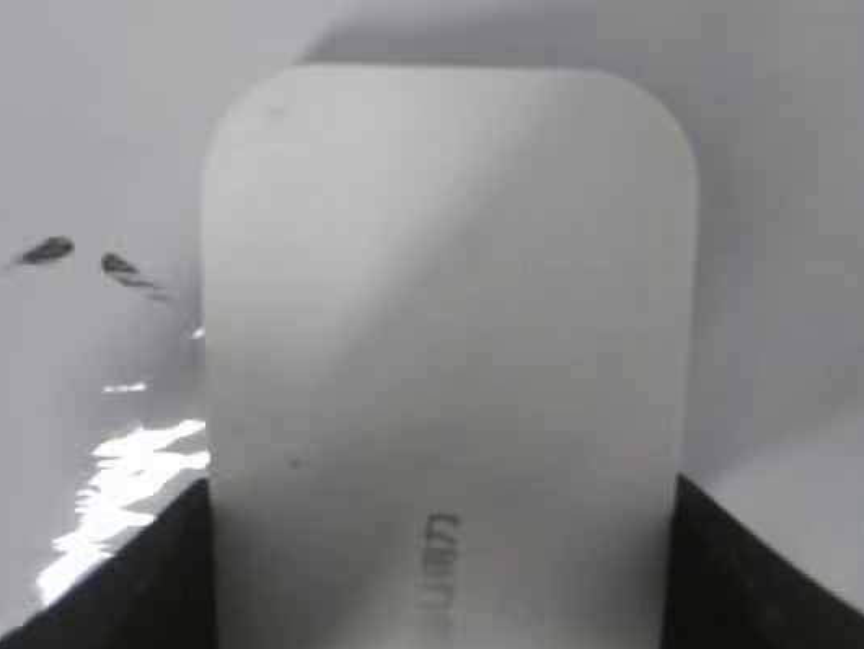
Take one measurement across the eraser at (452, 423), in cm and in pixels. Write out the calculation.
True size: about 6.1 cm
Edge pixels: (211, 423), (682, 423)
Size in pixels = 682 - 211 = 471 px
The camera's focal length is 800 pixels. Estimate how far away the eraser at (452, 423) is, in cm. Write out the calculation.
Depth = focal length * true size / size in pixels = 800 * 6.1 / 471 = 10.4 cm
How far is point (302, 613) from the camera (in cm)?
10.6
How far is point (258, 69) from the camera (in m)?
0.131
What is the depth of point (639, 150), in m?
0.098
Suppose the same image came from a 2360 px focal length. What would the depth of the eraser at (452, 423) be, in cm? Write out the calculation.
Depth = focal length * true size / size in pixels = 2360 * 6.1 / 471 = 30.6 cm
